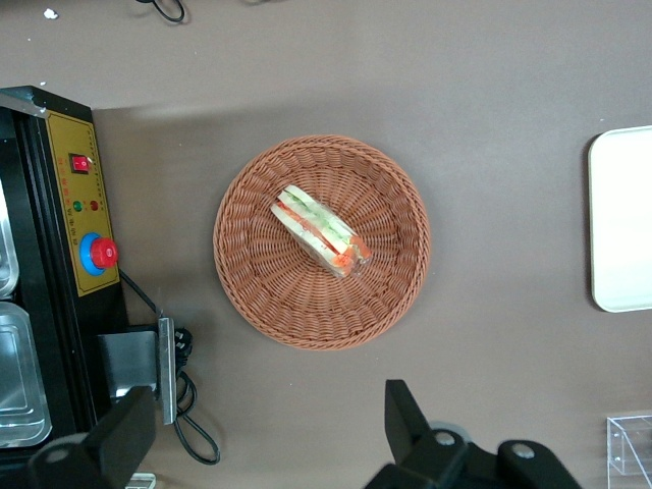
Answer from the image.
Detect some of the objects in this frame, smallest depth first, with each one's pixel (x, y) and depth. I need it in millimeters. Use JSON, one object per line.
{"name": "clear plastic container", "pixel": [8, 263], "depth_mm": 467}
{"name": "wrapped sandwich", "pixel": [322, 233], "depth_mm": 477}
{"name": "clear plastic container", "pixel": [24, 417], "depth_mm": 505}
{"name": "white tray", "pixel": [619, 160], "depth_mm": 562}
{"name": "round wicker basket", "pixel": [265, 274], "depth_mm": 585}

